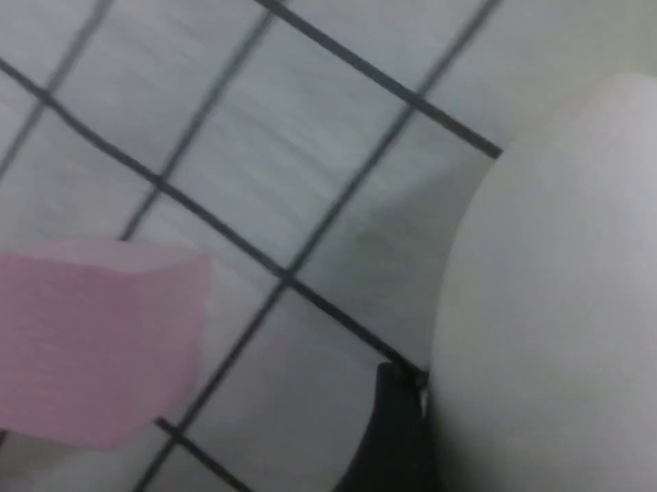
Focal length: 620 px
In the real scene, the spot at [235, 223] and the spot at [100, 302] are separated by 40 mm, point to point.
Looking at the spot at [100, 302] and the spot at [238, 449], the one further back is the spot at [238, 449].
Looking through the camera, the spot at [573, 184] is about 90 mm away.
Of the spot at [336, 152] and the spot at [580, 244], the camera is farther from the spot at [336, 152].
